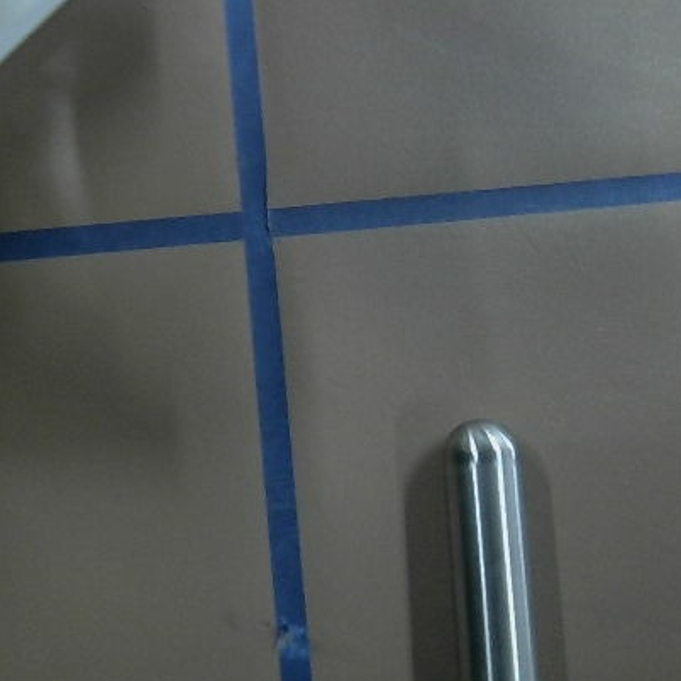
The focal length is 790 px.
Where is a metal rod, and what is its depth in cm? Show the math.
Location: (483, 461)
Edges: (456, 565), (525, 559)
Apparent span = sqrt((525 - 456)**2 + (565 - 559)**2) = 69 px
Real span ~ 2.1 cm
Distance from the camera = focal length * real span / apparent span = 790 * 2.1 / 69 = 24.0 cm
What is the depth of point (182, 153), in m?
0.262
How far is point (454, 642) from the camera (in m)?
0.250
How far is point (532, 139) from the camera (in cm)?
26.6
